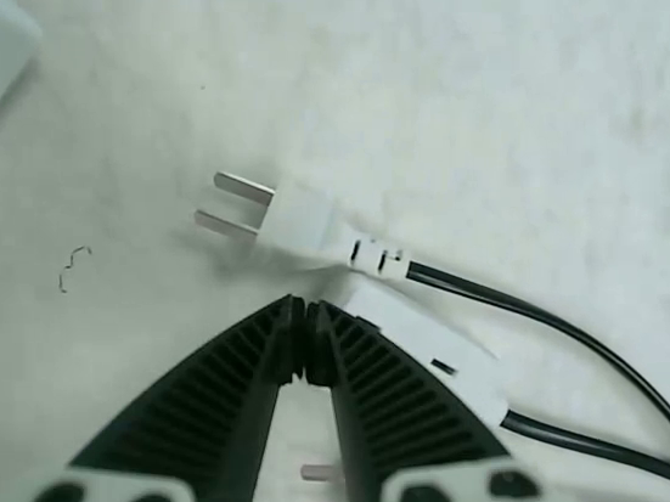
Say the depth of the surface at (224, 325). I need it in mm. Roughly 154 millimetres from the viewpoint.
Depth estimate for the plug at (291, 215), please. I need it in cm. Maybe 13.7 centimetres.
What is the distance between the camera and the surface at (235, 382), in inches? Approximately 4.1 inches.
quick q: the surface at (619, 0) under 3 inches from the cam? No.
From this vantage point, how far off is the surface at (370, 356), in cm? Roughly 10.9 centimetres.
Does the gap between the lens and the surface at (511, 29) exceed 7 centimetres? Yes.
